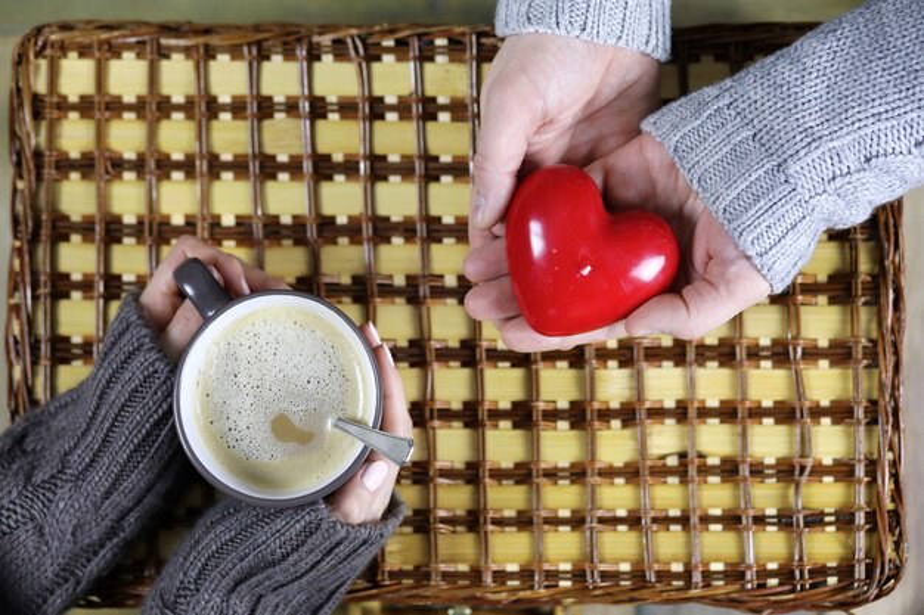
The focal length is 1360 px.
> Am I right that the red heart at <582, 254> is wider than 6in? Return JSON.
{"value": false}
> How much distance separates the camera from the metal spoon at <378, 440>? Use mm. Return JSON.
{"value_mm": 621}
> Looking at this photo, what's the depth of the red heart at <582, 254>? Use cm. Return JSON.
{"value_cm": 62}
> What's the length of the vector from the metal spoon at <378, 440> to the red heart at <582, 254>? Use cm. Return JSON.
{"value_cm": 13}
